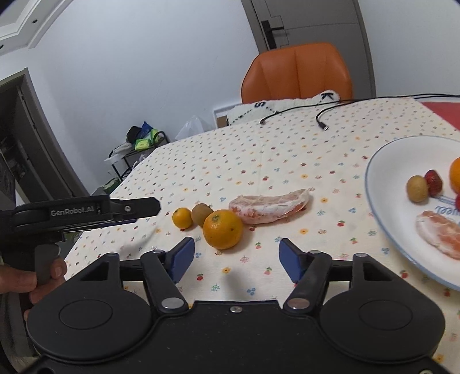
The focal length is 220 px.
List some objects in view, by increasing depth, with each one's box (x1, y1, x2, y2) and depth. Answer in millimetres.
- brown round fruit: [406, 175, 429, 202]; 148 mm
- orange fruit: [202, 209, 243, 250]; 194 mm
- peeled pomelo segment: [229, 189, 310, 225]; 209 mm
- brown round fruit: [191, 203, 214, 227]; 233 mm
- orange fruit: [172, 207, 193, 229]; 240 mm
- orange leather chair: [241, 43, 353, 104]; 746 mm
- gray door: [242, 0, 375, 98]; 1198 mm
- white plastic bag: [175, 115, 213, 140]; 1560 mm
- black metal rack: [109, 131, 170, 181]; 1788 mm

